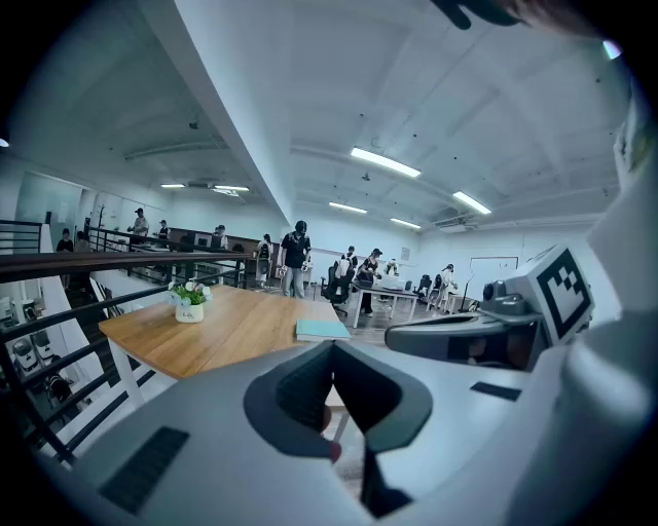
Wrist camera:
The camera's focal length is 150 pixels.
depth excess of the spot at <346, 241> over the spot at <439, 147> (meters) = 3.19
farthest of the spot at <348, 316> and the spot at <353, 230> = spot at <353, 230>
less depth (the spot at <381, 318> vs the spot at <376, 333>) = spot at <376, 333>
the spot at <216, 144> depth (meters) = 2.49
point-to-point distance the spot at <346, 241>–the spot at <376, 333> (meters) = 3.51
